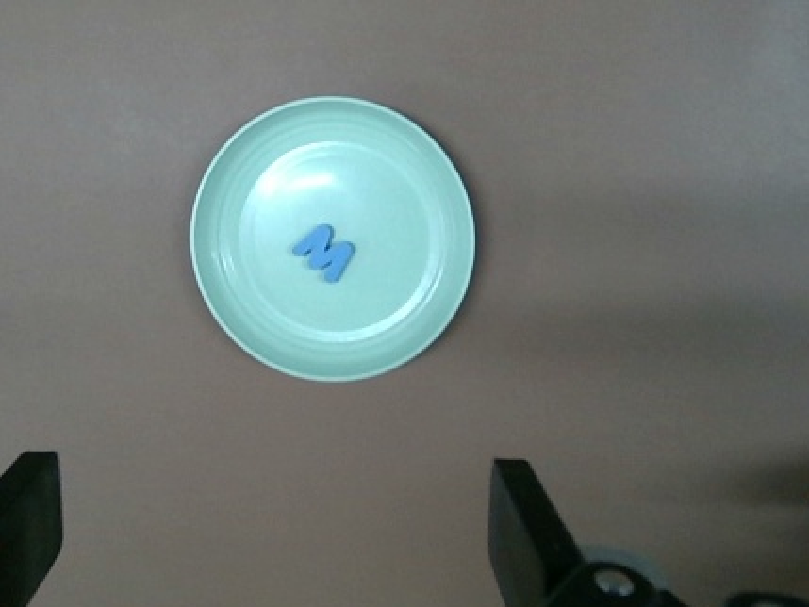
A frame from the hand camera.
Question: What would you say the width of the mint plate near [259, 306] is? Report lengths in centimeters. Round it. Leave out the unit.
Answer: 20

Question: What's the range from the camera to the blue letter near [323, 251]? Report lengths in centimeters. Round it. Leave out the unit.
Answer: 53

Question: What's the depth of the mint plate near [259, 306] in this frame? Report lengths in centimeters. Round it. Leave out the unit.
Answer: 54

